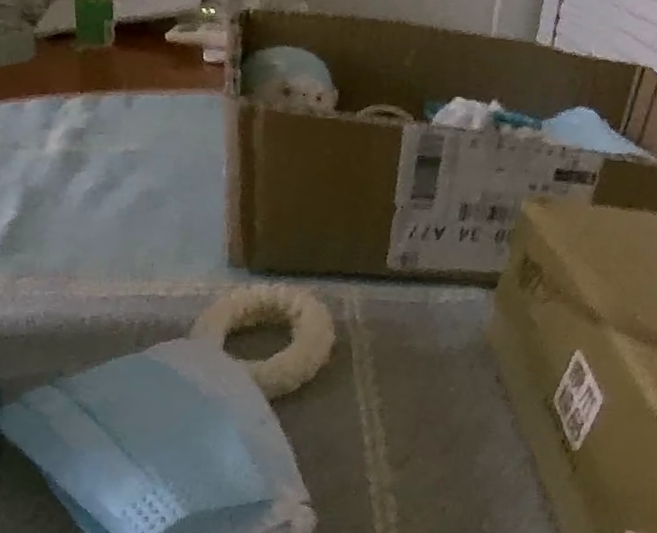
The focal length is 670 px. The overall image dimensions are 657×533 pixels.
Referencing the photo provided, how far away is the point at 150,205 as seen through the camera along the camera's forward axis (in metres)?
0.290

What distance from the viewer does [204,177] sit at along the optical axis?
0.315 meters

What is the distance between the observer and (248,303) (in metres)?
0.213

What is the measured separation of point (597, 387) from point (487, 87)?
0.757ft

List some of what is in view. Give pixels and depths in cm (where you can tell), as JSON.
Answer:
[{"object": "nightstand", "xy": [50, 58], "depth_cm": 66.4}, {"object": "light blue face mask", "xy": [167, 455], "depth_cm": 13.2}, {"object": "open cardboard box", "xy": [447, 193], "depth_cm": 23.3}, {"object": "cream ring", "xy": [264, 338]}]

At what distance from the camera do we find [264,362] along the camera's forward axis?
0.638 ft

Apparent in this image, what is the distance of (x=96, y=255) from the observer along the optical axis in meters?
0.255

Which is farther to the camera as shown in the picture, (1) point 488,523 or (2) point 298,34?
(2) point 298,34

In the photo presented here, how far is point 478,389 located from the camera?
211mm

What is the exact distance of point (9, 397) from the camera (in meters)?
0.188

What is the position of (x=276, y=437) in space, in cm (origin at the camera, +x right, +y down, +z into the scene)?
(-1.2, 3.9, 15.2)

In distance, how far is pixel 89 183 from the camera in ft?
0.996

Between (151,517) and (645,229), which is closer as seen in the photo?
(151,517)

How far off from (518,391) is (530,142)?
86 millimetres

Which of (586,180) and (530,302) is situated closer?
(530,302)

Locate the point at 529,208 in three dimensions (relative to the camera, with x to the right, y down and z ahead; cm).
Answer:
(6.0, -1.9, 19.6)

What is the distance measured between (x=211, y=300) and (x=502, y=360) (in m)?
0.102

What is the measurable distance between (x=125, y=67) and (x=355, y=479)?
571mm
